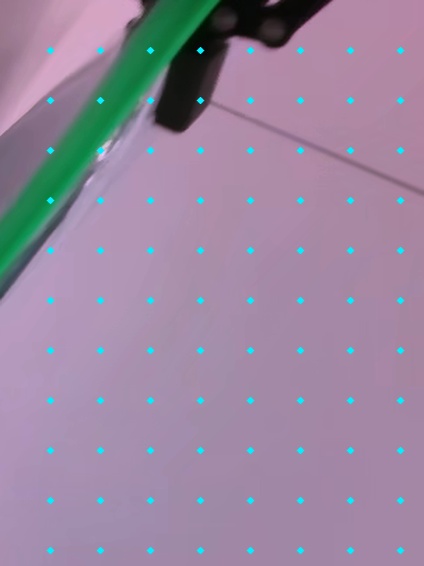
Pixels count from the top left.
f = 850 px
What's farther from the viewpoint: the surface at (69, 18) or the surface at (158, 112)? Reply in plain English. The surface at (69, 18) is deeper.
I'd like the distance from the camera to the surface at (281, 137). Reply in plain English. Depth: 58.3 centimetres.
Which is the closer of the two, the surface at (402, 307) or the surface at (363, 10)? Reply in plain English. The surface at (402, 307) is closer to the camera.
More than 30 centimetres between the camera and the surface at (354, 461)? Yes.
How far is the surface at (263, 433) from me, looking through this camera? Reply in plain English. Roughly 45.1 centimetres.
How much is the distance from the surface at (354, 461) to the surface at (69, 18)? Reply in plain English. approx 28.3 centimetres
